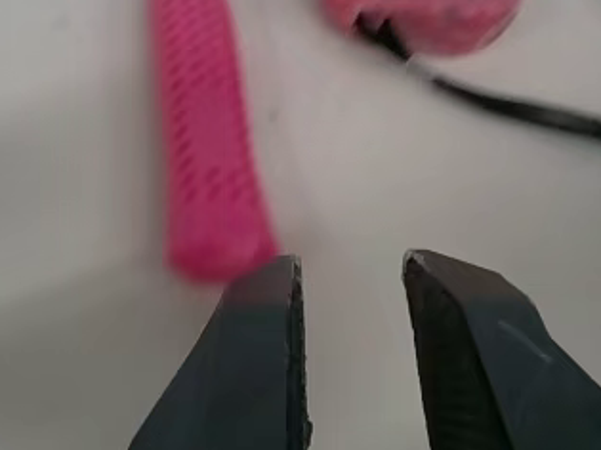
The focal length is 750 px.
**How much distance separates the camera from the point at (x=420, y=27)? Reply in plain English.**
The point at (x=420, y=27) has a depth from the camera of 193 millimeters.

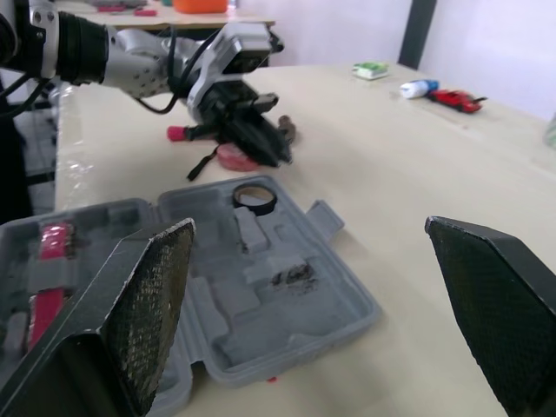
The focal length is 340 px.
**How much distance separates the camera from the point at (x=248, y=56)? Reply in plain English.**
The point at (x=248, y=56) has a depth from the camera of 306 millimeters.

